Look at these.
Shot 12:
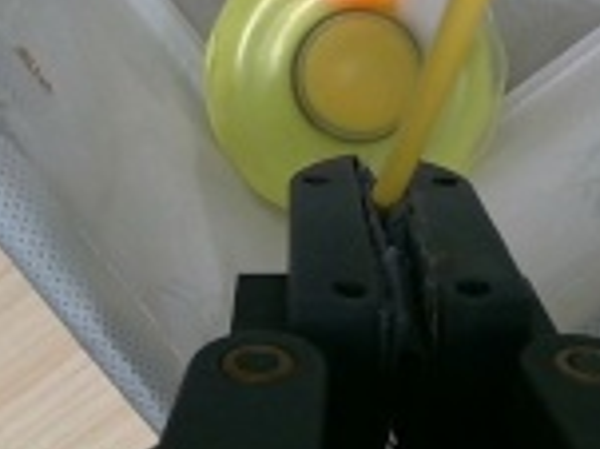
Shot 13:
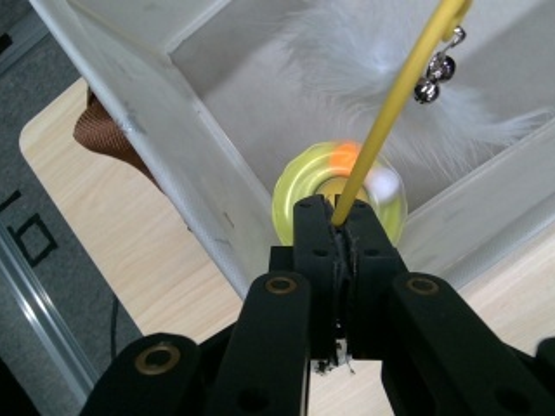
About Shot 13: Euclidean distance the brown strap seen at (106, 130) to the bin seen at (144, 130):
0.023 meters
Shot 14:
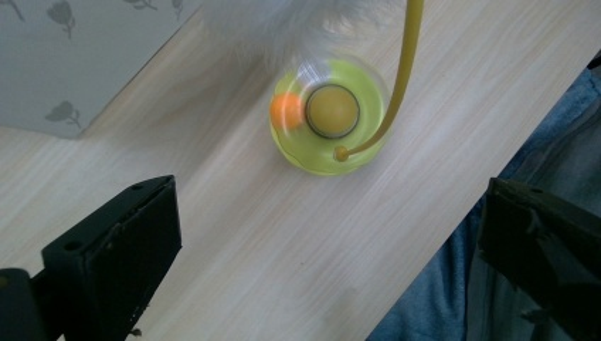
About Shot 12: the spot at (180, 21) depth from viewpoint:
0.295 meters
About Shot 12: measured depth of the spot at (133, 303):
0.129 meters
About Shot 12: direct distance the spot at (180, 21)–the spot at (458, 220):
0.209 meters
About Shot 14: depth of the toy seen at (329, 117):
0.207 meters
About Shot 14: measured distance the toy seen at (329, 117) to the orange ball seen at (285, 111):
0.030 meters
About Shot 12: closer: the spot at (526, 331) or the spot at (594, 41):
the spot at (526, 331)
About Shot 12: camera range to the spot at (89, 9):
0.228 meters
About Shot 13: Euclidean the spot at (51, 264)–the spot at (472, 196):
1.168 meters
